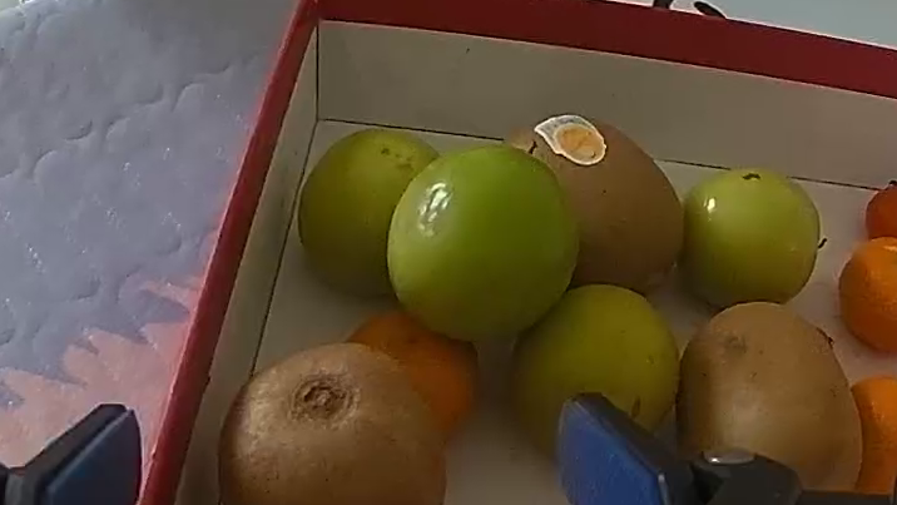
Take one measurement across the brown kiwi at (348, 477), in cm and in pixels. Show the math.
True span ~ 4.8 cm
Edge pixels: (221, 486), (443, 472)
Span in pixels = sqrt((443 - 221)**2 + (486 - 472)**2) = 222 px
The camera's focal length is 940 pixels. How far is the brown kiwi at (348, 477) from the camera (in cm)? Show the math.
Depth = focal length * true span / span in pixels = 940 * 4.8 / 222 = 20.3 cm
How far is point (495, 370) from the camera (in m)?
0.265
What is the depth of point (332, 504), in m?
0.183
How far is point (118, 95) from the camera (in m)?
0.352
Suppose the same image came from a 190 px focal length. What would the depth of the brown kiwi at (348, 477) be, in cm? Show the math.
Depth = focal length * true span / span in pixels = 190 * 4.8 / 222 = 4.1 cm
